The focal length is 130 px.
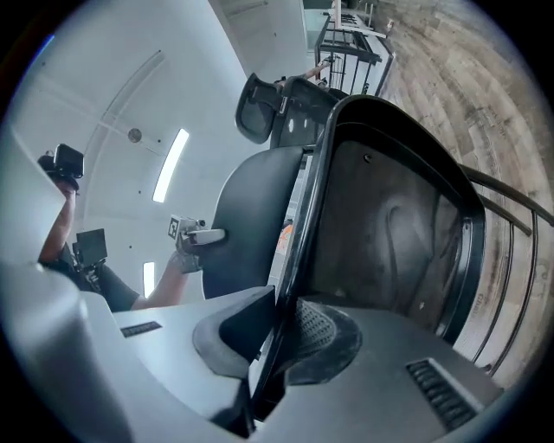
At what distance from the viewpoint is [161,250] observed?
7.248ft

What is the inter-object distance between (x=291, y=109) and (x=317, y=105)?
148mm

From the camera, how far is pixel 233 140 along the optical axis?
127.74 inches

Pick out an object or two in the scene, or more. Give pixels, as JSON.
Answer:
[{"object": "seat", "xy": [299, 252]}, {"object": "backrest", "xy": [247, 217]}]

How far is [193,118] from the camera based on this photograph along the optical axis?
2041mm

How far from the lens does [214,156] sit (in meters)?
2.956

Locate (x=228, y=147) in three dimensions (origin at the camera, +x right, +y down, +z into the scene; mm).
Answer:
(-1379, -2060, 3238)

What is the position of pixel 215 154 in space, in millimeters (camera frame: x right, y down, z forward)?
(-1613, -1727, 2974)

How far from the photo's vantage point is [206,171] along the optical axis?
2.906 m

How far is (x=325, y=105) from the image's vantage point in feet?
1.662

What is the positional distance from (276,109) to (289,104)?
76 mm

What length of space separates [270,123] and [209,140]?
3077mm

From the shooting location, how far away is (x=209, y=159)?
9.336 feet

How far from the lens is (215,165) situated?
3.090m

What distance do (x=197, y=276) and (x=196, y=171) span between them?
9.487 feet
